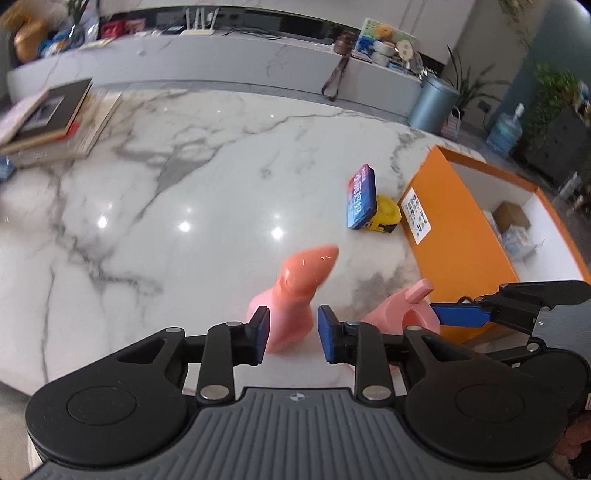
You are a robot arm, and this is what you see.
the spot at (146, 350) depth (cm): 8
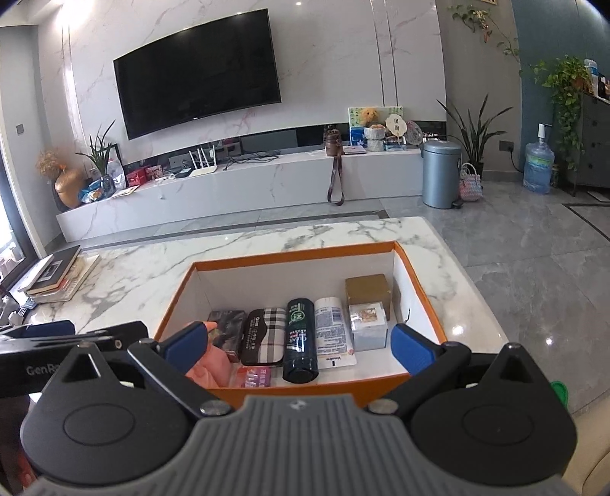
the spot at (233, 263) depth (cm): 42
